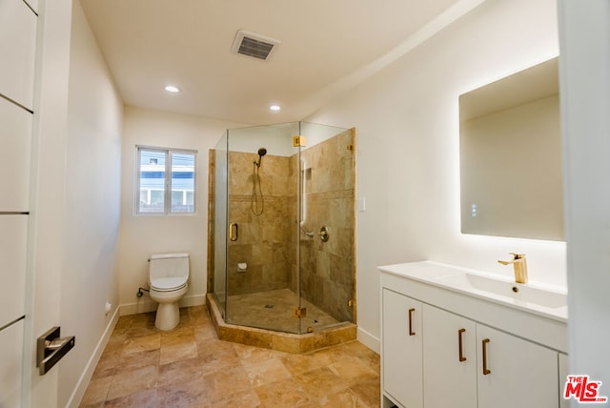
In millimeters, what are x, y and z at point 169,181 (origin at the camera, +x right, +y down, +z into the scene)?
(-1848, -305, 3633)

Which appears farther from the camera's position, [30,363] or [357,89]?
[357,89]

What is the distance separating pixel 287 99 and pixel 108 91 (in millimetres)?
1761

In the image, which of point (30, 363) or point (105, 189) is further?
point (105, 189)

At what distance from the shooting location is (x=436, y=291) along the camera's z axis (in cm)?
142

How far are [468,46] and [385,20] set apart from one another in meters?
0.57

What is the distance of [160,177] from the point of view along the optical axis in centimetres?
360

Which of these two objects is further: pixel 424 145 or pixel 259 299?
pixel 259 299

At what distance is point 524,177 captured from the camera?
1.44 metres

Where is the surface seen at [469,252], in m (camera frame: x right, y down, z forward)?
(1.04, 0.30, 1.69)

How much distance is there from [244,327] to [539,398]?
7.41ft

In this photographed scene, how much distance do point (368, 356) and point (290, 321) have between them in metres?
0.81

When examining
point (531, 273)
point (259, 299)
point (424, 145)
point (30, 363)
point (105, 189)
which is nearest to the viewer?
point (30, 363)

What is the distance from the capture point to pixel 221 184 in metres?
3.48

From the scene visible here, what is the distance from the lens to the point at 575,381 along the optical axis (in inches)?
15.7

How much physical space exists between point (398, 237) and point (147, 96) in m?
3.14

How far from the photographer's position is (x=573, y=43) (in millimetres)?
383

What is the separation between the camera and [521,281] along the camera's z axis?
135cm

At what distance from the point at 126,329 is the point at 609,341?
365 cm

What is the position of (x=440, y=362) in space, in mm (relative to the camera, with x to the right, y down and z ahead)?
(703, 822, 1383)

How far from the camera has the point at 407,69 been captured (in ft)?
7.09

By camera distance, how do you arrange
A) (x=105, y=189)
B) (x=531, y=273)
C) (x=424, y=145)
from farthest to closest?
1. (x=105, y=189)
2. (x=424, y=145)
3. (x=531, y=273)

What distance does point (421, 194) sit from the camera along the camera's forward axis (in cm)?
201
